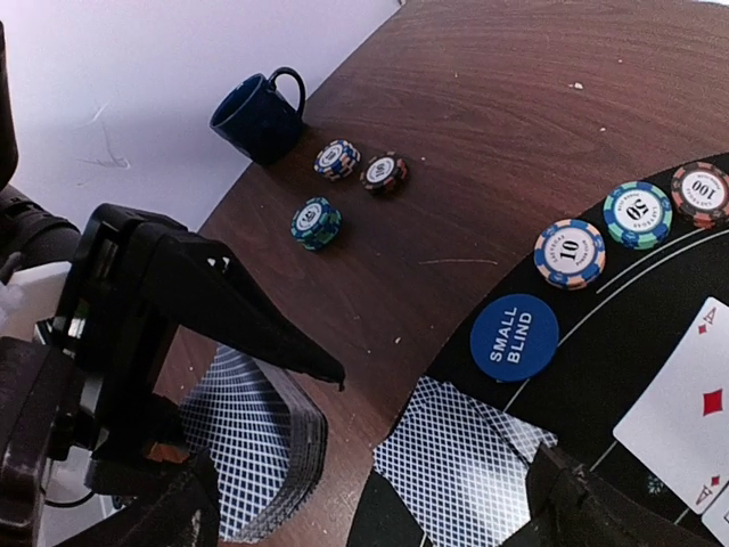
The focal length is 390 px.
the spot at <502, 59> distance from viewpoint (centimeters):
31
the dark blue mug at <260, 116> depth value (centimeters):
40
the spot at <459, 83> observed depth (centimeters):
33
direct distance the spot at <500, 51>–the dark blue mug at <260, 116> (centimeters):
27
larger camera distance the spot at <500, 51> or the blue SMALL BLIND disc at <514, 335>:
spot at <500, 51>
more distant of the spot at <308, 509> / the spot at <83, 51>:
spot at <83, 51>
the spot at <575, 403> depth from viewpoint (centimeters):
16
the spot at <122, 230> observed depth (centimeters):
10
